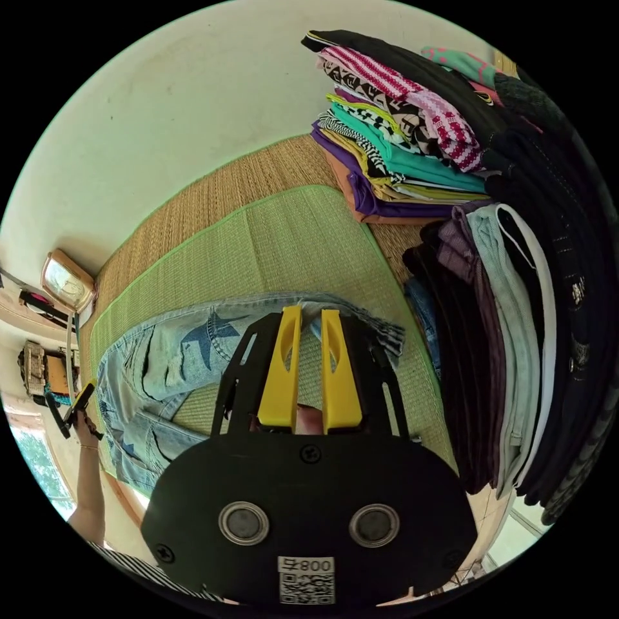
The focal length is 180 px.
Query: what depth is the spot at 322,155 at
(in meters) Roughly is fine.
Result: Close to 0.27 m.
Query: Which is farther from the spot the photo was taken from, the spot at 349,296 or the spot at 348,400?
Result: The spot at 349,296, by depth.
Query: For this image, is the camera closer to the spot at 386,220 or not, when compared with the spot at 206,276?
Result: yes
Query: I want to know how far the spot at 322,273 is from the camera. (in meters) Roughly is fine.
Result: Somewhere near 0.22 m.
